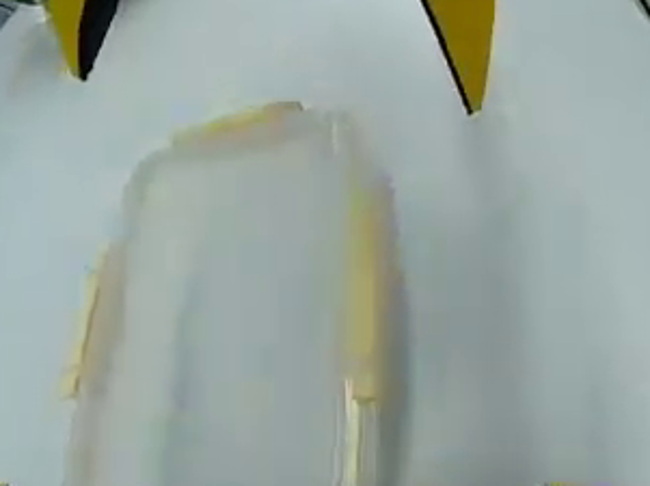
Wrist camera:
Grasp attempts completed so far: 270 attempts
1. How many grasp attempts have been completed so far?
270 attempts
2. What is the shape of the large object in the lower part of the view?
Rectangular with rounded corners
3. Are the camera and the point at (629, 234) less than 400 millimetres apart?
Yes.
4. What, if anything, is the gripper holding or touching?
The gripper does not appear to be holding or touching anything.
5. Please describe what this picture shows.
A blurred, translucent container with pale yellow clips along its edges rests on a white surface, with yellow and black gripper tips visible at the top of the view.
6. Measure the straight-line distance from the point at (26, 258) to the point at (618, 400). Give it in millimeters.
~407 millimetres.
7. Checking: how far is the white worktop at (590, 297) from my camera right now? Give it in millimeters.
~177 millimetres.
8. How far apart are the point at (156, 309) and the white worktop at (590, 297) in real space, point to point? Give it in millimeters.
~225 millimetres.
